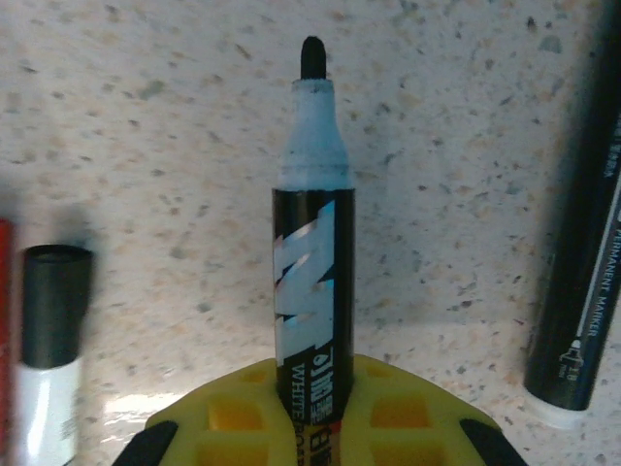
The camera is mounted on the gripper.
Estimate how far from the lens the held pen at pixel (311, 272) is. Measure in cm.
6.4

Tell me the distance from the camera to the black-capped pen at pixel (53, 330). Measure in cm.
10.0

Let me know whether the point at (373, 171) is farther from the camera than 6 centimetres.
Yep

I need to know if the point at (158, 191) is closer than 5 centimetres to the camera.
Nope

The black marker at pixel (582, 262) is how far from the camera, in cm?
9.2

In this picture, how far from the camera is the point at (171, 335), in cm?
11.3

